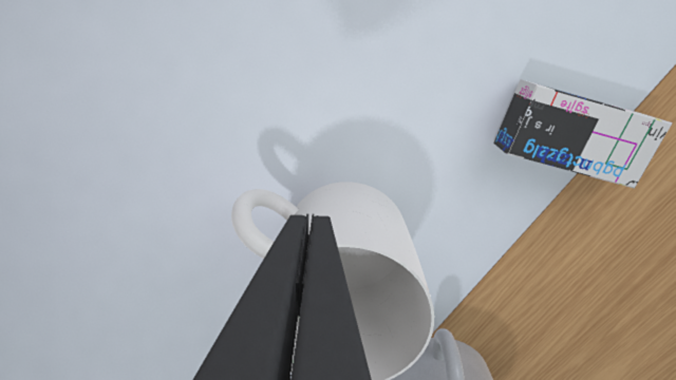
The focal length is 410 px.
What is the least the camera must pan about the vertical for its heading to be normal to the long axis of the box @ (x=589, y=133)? Roughly 15 deg
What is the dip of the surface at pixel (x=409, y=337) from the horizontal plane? Roughly 89 deg
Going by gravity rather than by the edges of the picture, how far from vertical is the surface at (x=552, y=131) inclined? Roughly 90 deg
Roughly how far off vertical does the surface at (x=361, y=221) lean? Roughly 1 deg
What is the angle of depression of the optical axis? Roughly 68 deg
